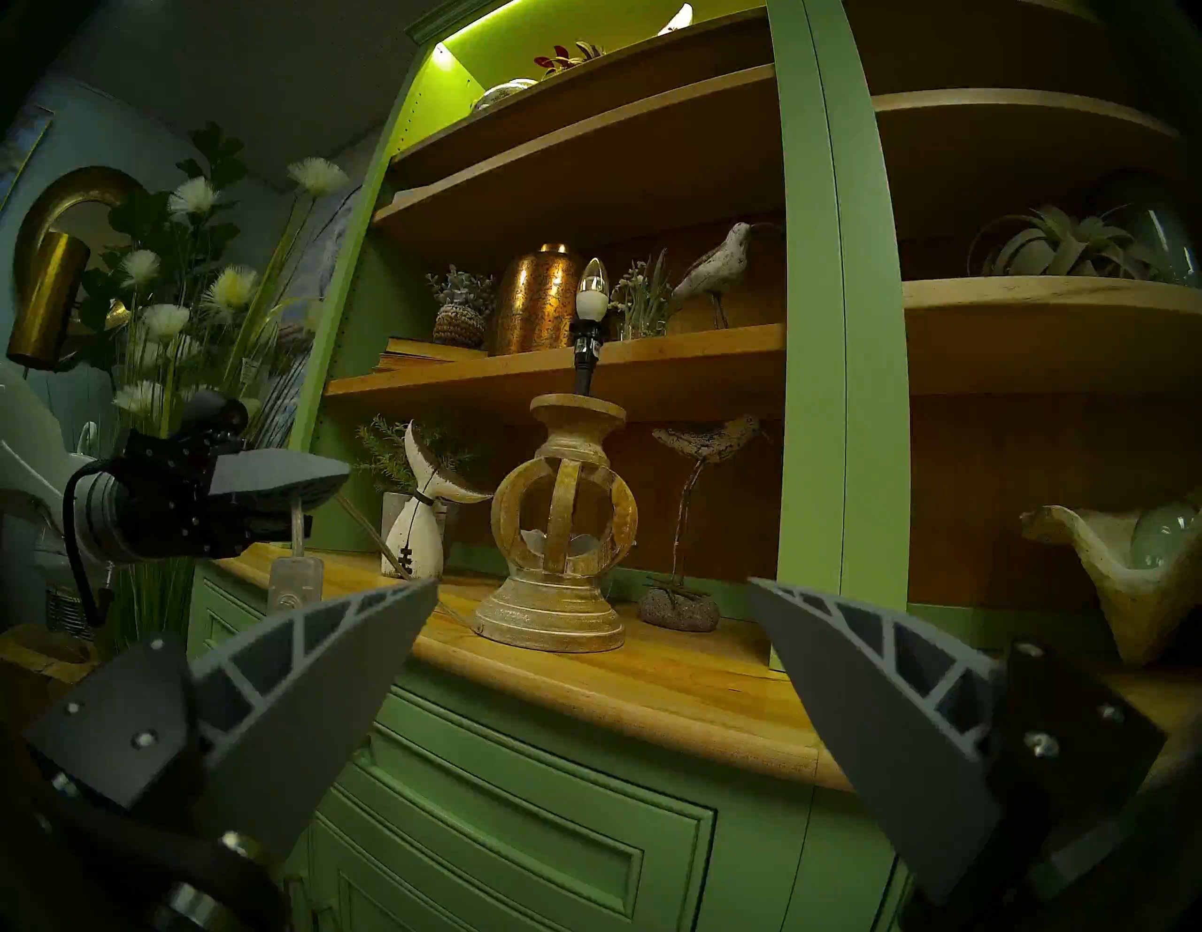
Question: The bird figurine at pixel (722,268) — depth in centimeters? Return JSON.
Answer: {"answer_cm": 61.5}

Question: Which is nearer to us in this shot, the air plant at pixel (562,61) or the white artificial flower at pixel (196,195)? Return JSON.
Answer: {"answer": "air plant"}

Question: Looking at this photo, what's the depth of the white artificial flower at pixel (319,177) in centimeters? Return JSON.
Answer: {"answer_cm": 99.6}

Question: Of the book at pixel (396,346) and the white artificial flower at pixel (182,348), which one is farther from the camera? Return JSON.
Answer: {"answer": "white artificial flower"}

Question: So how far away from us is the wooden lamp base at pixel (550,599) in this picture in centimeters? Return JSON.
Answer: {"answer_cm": 38.1}

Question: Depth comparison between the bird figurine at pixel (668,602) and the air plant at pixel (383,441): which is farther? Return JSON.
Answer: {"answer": "air plant"}

